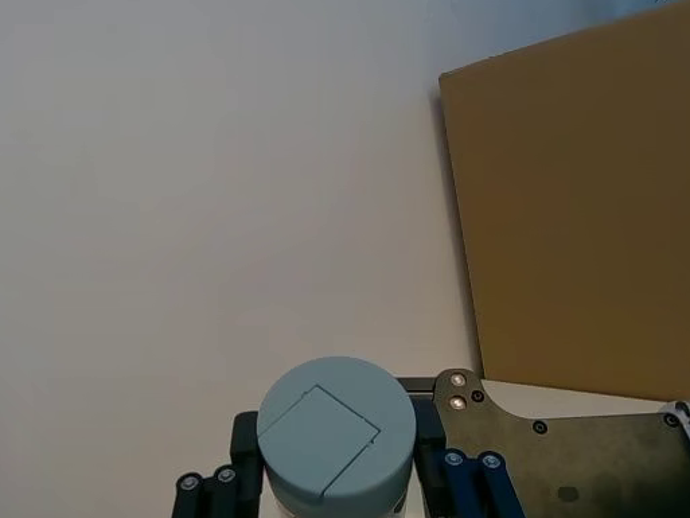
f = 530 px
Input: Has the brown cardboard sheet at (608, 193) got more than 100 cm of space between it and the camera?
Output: No
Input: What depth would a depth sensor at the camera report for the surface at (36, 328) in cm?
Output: Depth: 40.7 cm.
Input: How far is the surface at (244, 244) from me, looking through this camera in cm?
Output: Close to 56.5 cm.
